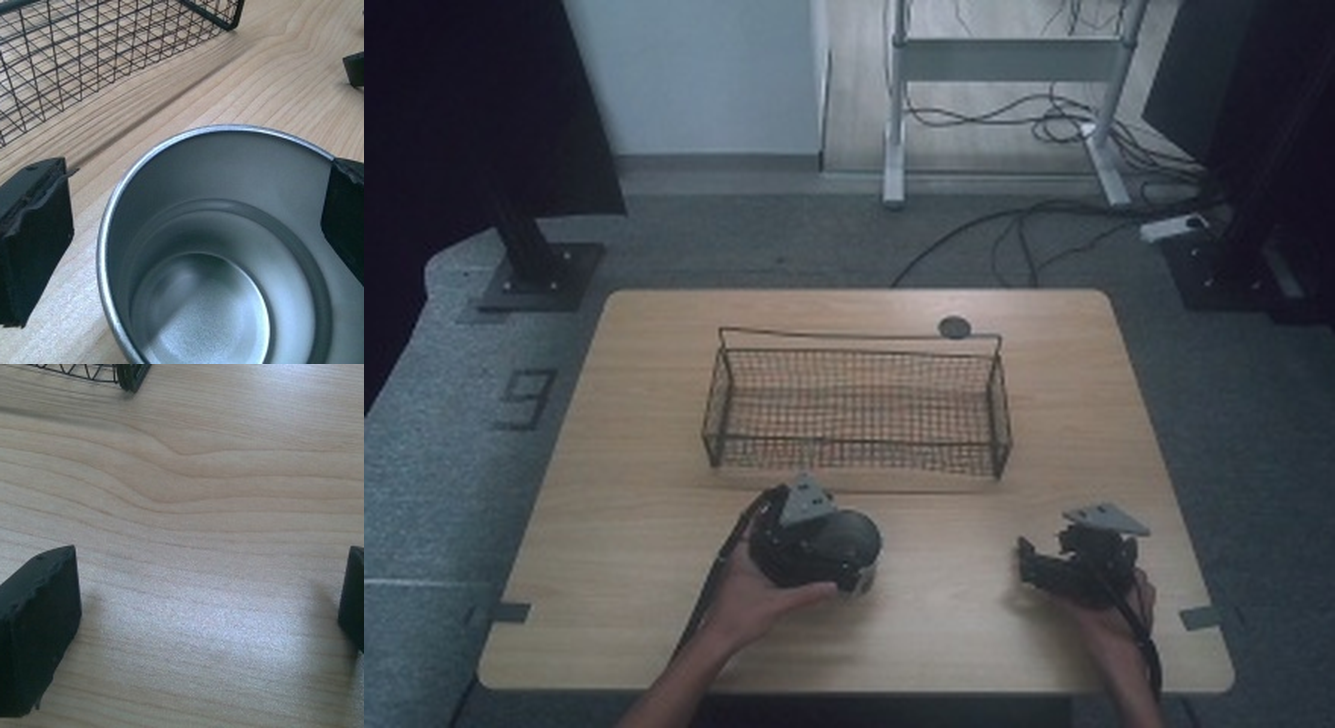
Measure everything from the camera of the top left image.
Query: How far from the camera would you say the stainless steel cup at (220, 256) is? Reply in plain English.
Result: The stainless steel cup at (220, 256) is at a depth of 14.5 centimetres.
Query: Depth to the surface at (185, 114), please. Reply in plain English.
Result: The surface at (185, 114) sits 21.8 centimetres from the camera.
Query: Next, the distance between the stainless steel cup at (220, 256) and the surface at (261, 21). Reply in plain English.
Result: The distance separating the stainless steel cup at (220, 256) and the surface at (261, 21) is roughly 23.1 centimetres.
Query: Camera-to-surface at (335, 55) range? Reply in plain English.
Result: The camera is separated from the surface at (335, 55) by 27.3 centimetres.
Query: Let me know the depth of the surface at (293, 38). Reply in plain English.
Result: The distance from the camera to the surface at (293, 38) is 28.0 centimetres.
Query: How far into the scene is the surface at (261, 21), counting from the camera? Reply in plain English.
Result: Along the camera's viewing axis, the surface at (261, 21) is 28.8 centimetres out.
